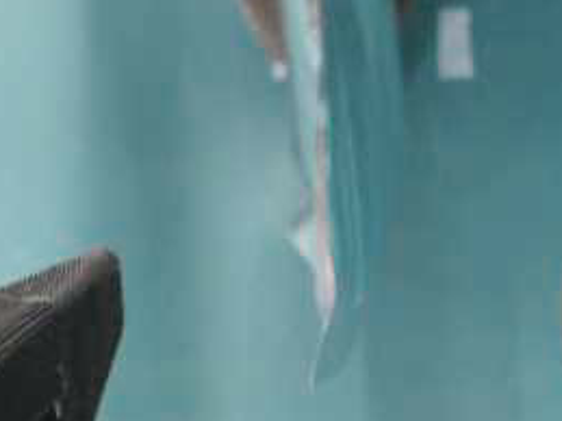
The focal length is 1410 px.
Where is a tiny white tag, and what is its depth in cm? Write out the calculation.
Location: (452, 20)
Edge pixels: (455, 7), (455, 79)
Size in pixels = 79 - 7 = 72 px
Real size: about 1.9 cm
Depth = focal length * real size / size in pixels = 1410 * 1.9 / 72 = 37.2 cm
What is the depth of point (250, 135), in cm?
36.6
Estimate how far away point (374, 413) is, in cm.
37.2
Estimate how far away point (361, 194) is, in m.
0.233
